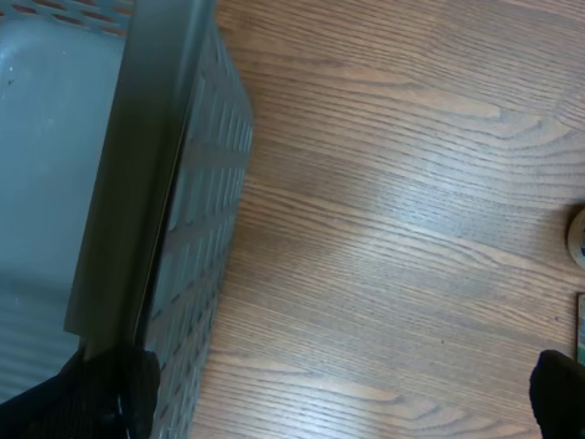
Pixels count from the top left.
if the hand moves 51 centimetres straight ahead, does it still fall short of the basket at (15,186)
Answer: Nope
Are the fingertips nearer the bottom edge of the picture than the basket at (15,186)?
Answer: Yep
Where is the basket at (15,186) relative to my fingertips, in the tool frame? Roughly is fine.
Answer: Left 29 centimetres, then down 5 centimetres, then forward 26 centimetres
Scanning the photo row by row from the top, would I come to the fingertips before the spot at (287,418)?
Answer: Yep
